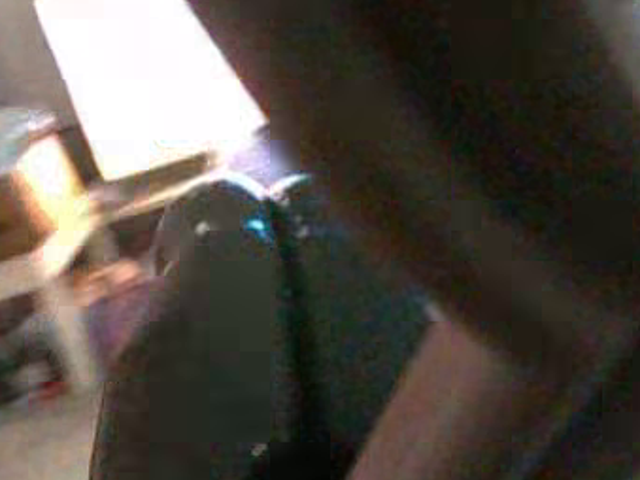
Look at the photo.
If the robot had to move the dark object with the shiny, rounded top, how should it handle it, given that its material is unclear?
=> Grip gently and move slowly
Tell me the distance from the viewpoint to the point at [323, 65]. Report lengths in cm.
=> 5.2
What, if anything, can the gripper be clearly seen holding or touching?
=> The view is too blurred and dark to tell whether the gripper is holding or touching anything.
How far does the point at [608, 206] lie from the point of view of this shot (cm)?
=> 5.4
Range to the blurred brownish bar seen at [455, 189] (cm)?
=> 5.4
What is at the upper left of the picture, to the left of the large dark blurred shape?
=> It is a very bright, white, overexposed panel, possibly a window or a screen.
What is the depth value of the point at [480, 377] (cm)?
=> 5.9
